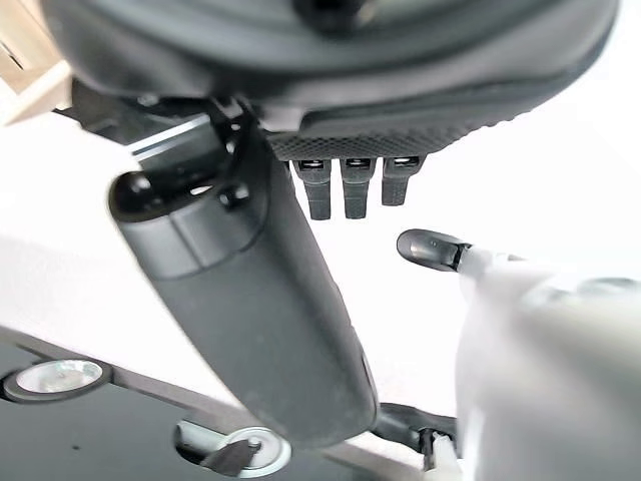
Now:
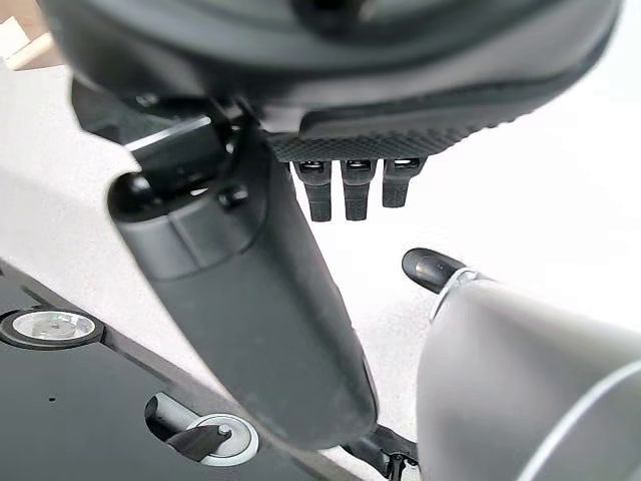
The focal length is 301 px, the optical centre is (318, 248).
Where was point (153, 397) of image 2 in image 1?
[176, 426]
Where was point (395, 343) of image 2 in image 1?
[402, 323]
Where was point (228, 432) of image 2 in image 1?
[259, 443]
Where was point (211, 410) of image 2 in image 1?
[237, 426]
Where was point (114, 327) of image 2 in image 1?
[121, 366]
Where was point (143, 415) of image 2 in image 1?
[171, 444]
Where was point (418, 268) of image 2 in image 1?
[412, 248]
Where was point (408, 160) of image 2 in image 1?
on the gripper
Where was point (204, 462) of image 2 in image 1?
[241, 476]
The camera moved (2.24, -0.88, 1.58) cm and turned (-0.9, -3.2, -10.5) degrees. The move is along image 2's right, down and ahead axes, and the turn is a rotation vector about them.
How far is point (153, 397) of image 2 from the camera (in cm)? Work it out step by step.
In image 1: (176, 426)
Lens distortion: small
Corrected for the turn = (176, 426) rotated by (0.9, 3.2, 10.5) degrees = (169, 389)
Shift in x = 169 - 153 = 16 px
Pixels from centre = 169 - 318 = -149 px
Depth = (focal length * move right - pixels from centre * move ahead) / shift = (301 * 2.24 - (-149) * 1.58) / 16 = (674.24 - (-235.42)) / 16 = 909.66 / 16 = 56.9 cm
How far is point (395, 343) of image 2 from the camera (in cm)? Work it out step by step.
In image 1: (402, 323)
Lens distortion: small
Corrected for the turn = (402, 323) rotated by (0.9, 3.2, 10.5) degrees = (405, 335)
Shift in x = 405 - 395 = 10 px
Pixels from centre = 405 - 318 = 87 px
Depth = (focal length * move right - pixels from centre * move ahead) / shift = (301 * 2.24 - 87 * 1.58) / 10 = (674.24 - 137.46) / 10 = 536.78 / 10 = 53.7 cm
